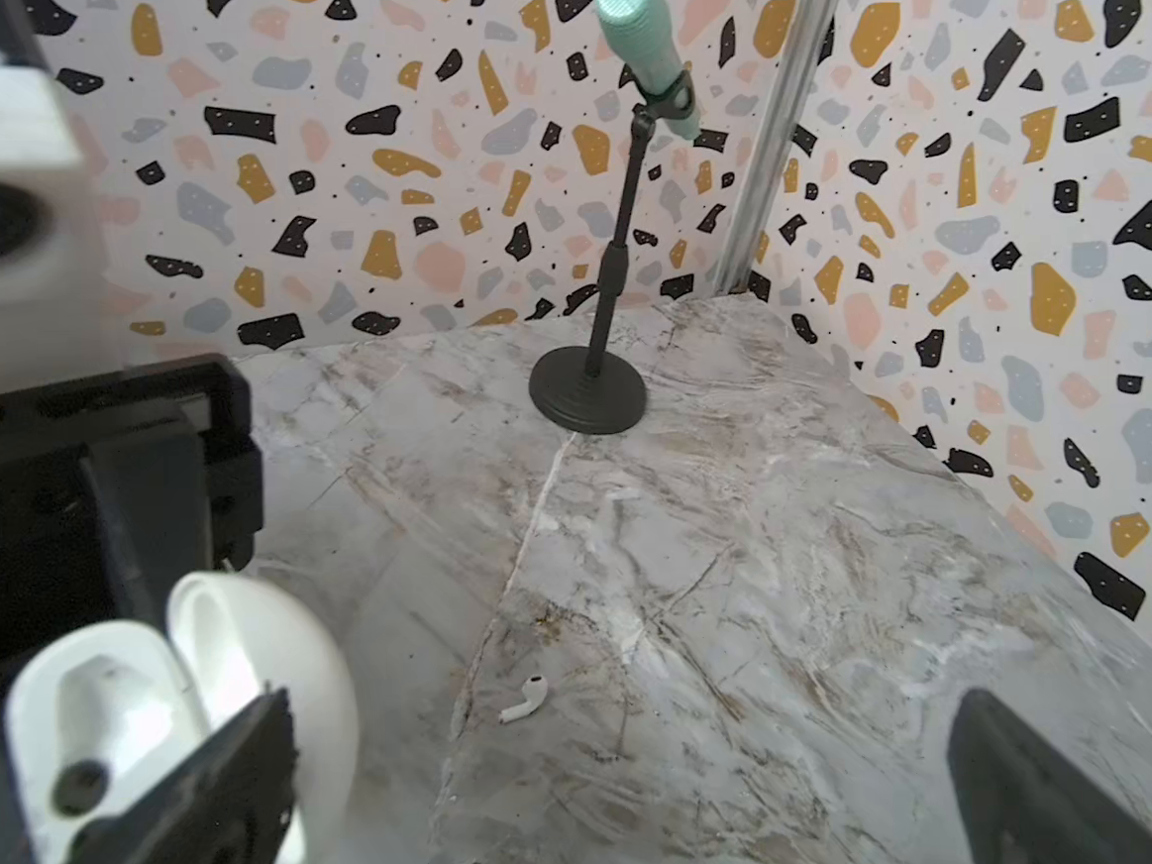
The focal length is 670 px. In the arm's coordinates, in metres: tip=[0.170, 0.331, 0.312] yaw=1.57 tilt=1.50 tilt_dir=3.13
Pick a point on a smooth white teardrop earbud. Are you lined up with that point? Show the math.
Smooth white teardrop earbud: at (536, 682)
Where the gripper would land if lowered straight down: below the image
Offset right in the image ≈ 0.005 m
Offset up in the image ≈ 0.195 m
Image right, in the arm's axes = (cos(yaw), sin(yaw)) = (cos(1.57), sin(1.57)) = (0.001, 1.000)
Image up, in the arm's axes = (-sin(yaw), cos(yaw)) = (-1.000, 0.001)
Move = offset right × image right + offset up × image up = 0.005 × (0.001, 1.000) + 0.195 × (-1.000, 0.001) = (-0.195, 0.005) m
Goal = tip + move = (0.170, 0.331) + (-0.195, 0.005) = (-0.025, 0.336) m
Distance to move = √((-0.195)² + 0.005²) = 0.195 m
Lined up (within 0.02 m)? 0.195 ≥ 0.02, so no
